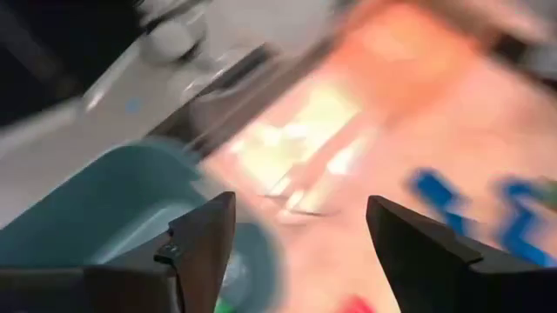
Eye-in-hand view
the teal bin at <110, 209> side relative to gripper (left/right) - Left.
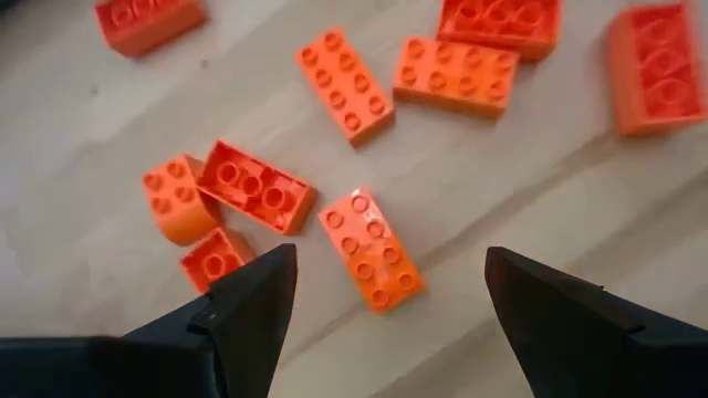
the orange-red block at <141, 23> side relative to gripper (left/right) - Left.
